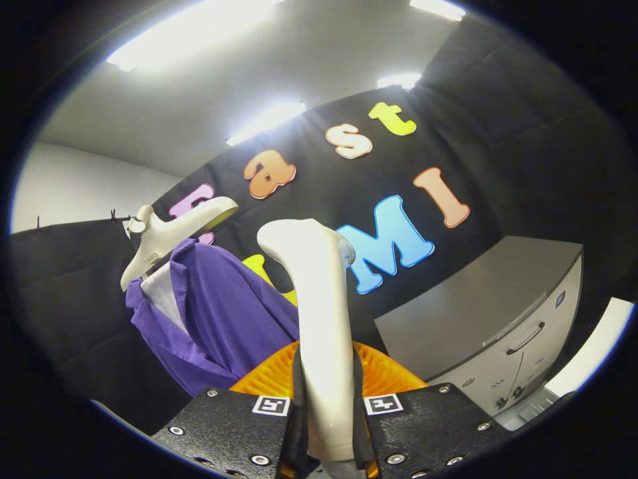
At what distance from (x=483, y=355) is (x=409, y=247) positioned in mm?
603

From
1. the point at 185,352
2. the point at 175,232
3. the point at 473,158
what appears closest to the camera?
the point at 185,352

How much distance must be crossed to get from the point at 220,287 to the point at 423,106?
126.1 cm

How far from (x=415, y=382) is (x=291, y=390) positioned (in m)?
0.058

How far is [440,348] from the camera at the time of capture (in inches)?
12.27

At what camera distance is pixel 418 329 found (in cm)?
40.8

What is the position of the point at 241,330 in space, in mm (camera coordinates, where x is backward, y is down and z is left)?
(-301, 163, 124)

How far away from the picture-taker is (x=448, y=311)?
403mm

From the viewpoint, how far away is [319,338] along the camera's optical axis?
0.110 meters

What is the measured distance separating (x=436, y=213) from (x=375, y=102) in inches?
29.44

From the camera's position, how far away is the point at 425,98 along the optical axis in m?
0.808

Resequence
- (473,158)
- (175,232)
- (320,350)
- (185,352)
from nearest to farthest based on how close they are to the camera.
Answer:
(320,350) → (185,352) → (175,232) → (473,158)

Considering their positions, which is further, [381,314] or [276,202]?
[276,202]

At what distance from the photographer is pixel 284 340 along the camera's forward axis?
299mm

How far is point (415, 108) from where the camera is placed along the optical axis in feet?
2.878

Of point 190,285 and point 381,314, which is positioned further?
point 381,314

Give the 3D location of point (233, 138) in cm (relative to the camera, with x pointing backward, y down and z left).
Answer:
(-273.6, -173.4, 127.4)

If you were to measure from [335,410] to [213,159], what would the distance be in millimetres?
1138

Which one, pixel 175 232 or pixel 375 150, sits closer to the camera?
pixel 175 232

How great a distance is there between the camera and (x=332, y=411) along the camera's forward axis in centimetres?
7.5

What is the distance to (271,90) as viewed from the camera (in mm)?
2092

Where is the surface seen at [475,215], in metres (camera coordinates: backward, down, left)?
(-0.786, -0.133, -0.694)

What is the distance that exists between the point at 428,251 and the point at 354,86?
3.197m
